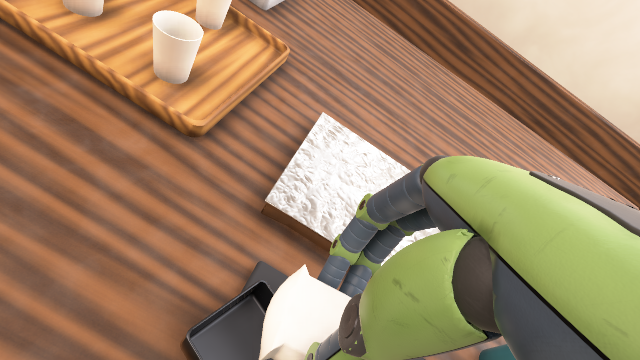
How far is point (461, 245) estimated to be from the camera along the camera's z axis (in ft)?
0.253

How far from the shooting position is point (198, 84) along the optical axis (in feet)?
1.907

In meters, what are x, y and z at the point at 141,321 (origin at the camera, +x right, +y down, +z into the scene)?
(-0.192, 0.153, 0.344)

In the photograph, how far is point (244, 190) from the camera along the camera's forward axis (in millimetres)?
504

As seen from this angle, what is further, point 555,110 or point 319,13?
point 555,110

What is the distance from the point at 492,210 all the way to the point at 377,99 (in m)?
0.847

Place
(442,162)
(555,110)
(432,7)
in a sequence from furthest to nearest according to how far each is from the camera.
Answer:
(555,110) > (432,7) > (442,162)

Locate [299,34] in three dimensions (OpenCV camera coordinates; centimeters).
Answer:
(-5.7, -40.7, 89.3)

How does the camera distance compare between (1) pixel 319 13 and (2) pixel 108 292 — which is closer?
(2) pixel 108 292

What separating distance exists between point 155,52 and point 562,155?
1542 mm

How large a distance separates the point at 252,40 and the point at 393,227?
69.5 cm

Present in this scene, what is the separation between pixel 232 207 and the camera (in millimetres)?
477

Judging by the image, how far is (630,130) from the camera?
2.099 m

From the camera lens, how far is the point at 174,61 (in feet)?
1.692

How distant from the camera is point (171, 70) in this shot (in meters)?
0.530

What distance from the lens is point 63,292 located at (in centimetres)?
32.8

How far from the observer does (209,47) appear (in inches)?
25.94

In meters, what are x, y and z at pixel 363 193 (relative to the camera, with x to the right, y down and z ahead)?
(0.079, 0.024, 0.578)

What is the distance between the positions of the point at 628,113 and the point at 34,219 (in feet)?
9.459

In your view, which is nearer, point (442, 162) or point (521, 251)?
point (521, 251)

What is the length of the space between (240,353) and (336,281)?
23.4cm

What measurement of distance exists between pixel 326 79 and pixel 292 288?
0.721 meters

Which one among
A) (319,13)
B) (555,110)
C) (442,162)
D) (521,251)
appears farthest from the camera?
(555,110)
